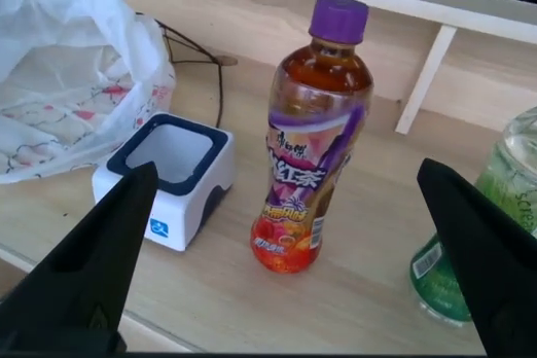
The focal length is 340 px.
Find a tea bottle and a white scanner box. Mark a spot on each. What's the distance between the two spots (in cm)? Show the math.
Tea bottle: at (310, 144), depth ≈ 20.5 cm
White scanner box: at (167, 177), depth ≈ 30.3 cm
Gap in the image plane ≈ 11.7 cm
Depth gap = 30.3 − 20.5 = 9.8 cm
Distance = √(gap in the image plane² + depth gap²) = √(11.7² + 9.8²) = 15.3 cm
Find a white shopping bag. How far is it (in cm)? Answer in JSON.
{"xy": [36, 87], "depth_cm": 50.3}
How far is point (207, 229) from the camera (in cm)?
34.0
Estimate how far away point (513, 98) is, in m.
0.498
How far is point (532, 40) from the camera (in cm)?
37.2
